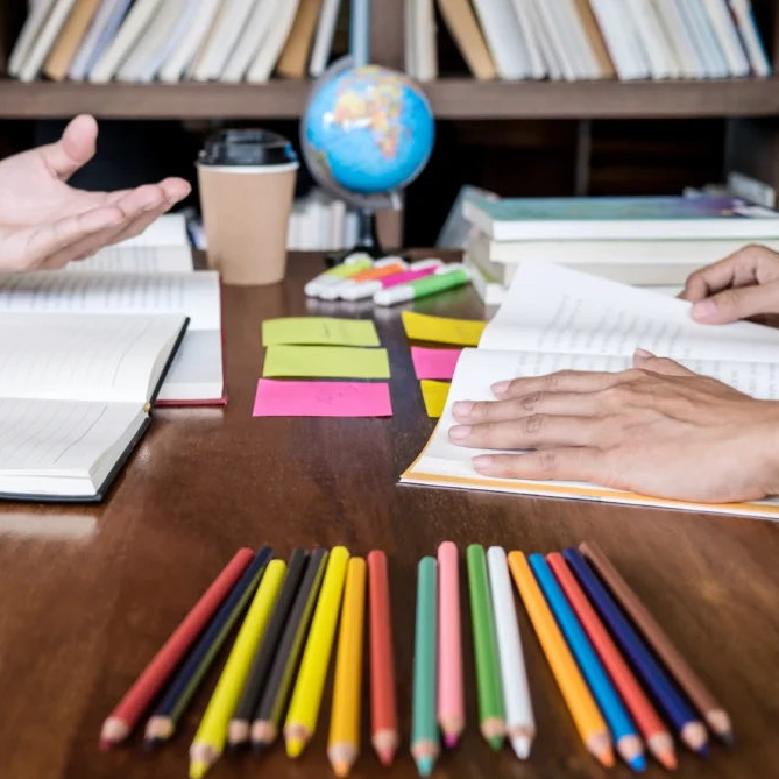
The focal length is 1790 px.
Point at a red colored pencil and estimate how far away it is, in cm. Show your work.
Pixel: (617, 664)
Edges: (552, 552), (674, 769)
Apparent size = sqrt((674 - 552)^2 + (769 - 552)^2) = 249 px
True size ≈ 8.7 cm
Distance from the camera = focal length * true size / apparent size = 1790 * 8.7 / 249 = 62.5 cm
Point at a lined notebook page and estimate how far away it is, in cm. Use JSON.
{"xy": [25, 352], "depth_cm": 93.7}
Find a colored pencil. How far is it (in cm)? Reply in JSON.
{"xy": [233, 675], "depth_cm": 62.6}
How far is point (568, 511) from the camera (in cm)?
77.2
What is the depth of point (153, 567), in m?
0.721
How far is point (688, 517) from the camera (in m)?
0.767
